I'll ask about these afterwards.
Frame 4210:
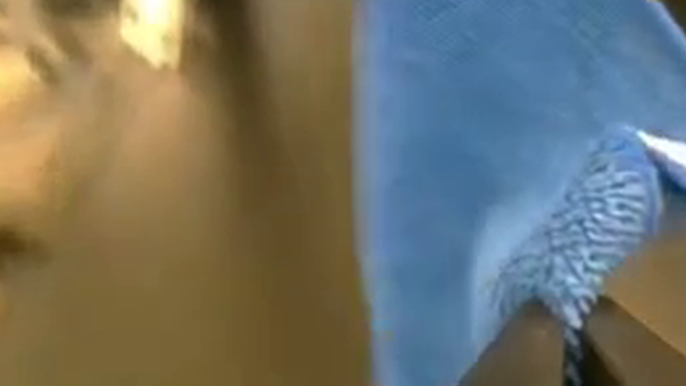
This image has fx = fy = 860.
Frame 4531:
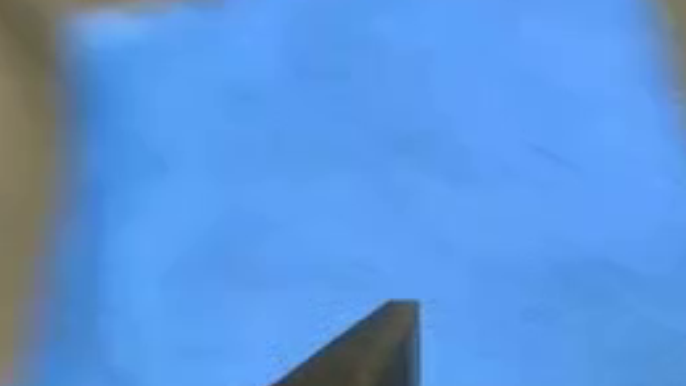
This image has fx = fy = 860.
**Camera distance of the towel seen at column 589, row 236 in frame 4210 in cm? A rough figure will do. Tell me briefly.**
It's 11 centimeters away.

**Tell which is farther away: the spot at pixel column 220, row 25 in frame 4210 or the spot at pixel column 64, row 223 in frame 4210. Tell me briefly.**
The spot at pixel column 220, row 25 in frame 4210 is the farther one.

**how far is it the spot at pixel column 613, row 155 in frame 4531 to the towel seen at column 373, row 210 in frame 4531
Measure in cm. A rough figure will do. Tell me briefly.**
Roughly 5 centimeters.

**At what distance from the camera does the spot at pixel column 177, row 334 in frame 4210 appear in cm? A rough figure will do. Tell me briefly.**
It's about 40 centimeters away.

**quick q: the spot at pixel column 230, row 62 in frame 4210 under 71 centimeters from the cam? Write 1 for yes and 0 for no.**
1

